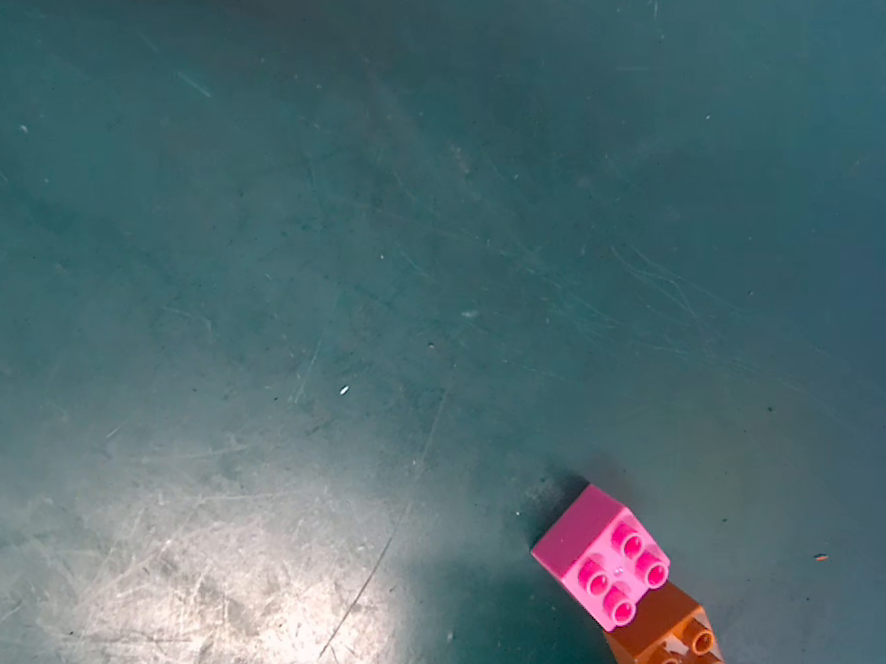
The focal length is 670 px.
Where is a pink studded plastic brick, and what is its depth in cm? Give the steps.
Pixel: (597, 548)
Edges: (563, 515), (642, 596)
Apparent size = √((642 - 563)² + (596 - 515)²) = 113 px
Real size ≈ 3.7 cm
Distance from the camera = focal length × real size / apparent size = 670 × 3.7 / 113 = 21.9 cm
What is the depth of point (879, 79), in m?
0.23
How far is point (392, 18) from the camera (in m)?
0.18
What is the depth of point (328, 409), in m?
0.20
